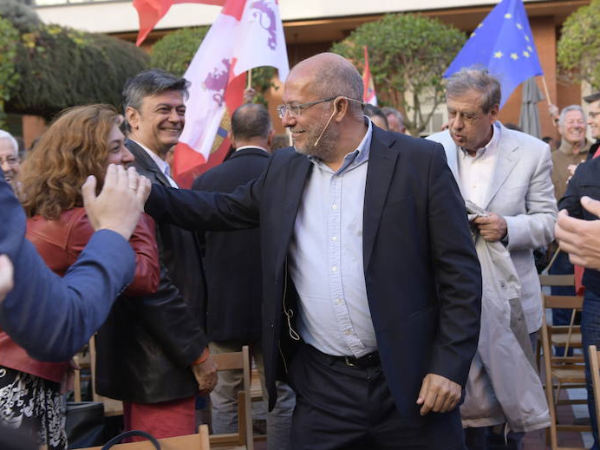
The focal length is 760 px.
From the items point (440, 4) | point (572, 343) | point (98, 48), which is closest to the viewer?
point (572, 343)

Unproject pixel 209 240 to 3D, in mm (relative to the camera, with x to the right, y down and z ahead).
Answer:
(-597, 103, 5010)

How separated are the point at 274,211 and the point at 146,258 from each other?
0.56m

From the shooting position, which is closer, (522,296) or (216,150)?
(522,296)

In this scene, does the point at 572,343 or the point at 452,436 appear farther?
the point at 572,343

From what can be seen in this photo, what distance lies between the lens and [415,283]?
295 centimetres

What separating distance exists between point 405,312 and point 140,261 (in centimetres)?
103

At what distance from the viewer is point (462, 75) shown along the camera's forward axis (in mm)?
4183

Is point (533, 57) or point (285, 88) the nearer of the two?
point (285, 88)

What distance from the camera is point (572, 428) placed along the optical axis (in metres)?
5.29

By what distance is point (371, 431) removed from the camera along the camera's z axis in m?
3.02

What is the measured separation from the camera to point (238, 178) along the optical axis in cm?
497

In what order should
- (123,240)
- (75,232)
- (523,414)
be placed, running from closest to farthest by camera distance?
1. (123,240)
2. (75,232)
3. (523,414)

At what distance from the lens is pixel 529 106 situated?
14.1 m

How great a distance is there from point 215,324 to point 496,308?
196cm

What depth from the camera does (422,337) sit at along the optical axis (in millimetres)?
2963

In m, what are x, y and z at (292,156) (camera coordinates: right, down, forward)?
(-0.03, -0.29, 3.27)

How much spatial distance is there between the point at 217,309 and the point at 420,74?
1518 cm

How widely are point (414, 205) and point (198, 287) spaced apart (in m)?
1.31

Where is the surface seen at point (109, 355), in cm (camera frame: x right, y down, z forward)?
(-81, 55, 324)

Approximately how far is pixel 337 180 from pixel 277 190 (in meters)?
0.27

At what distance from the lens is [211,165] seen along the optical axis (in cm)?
691

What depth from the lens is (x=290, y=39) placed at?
2519cm
